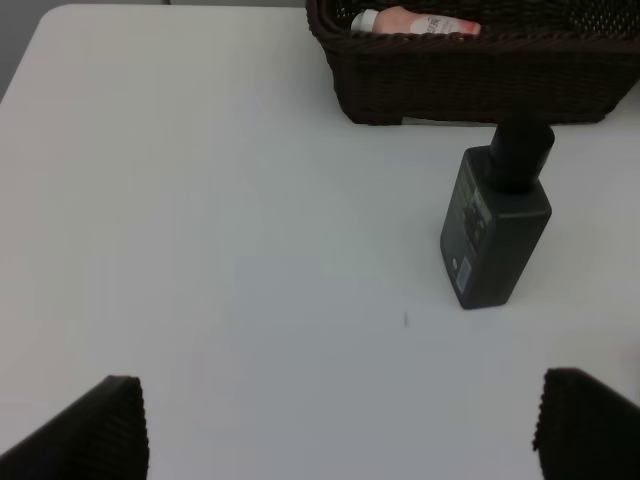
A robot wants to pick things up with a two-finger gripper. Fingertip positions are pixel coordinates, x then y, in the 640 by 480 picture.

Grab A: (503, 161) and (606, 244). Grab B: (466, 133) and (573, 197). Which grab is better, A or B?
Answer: B

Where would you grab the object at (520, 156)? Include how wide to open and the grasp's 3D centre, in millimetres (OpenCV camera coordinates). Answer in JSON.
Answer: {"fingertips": [[467, 134], [560, 205]], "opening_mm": 74, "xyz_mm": [116, -40, 365]}

